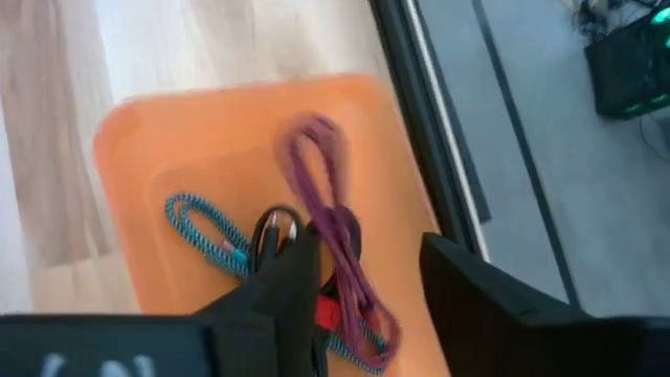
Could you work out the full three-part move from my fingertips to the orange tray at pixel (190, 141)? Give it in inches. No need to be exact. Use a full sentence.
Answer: The displacement from the fingertips to the orange tray in the end-effector frame is 3 inches left, 1 inch up and 3 inches forward.
